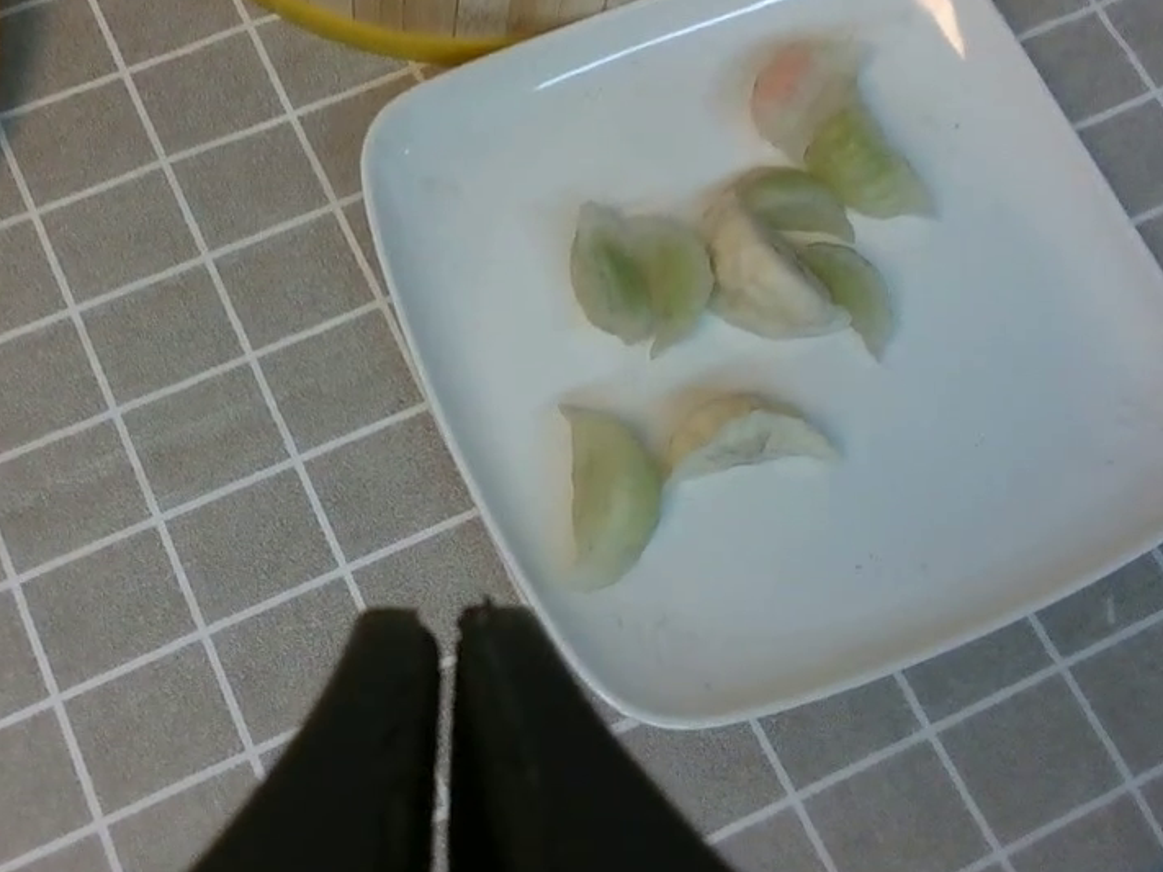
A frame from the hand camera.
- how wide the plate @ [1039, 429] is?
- around 23.6 cm
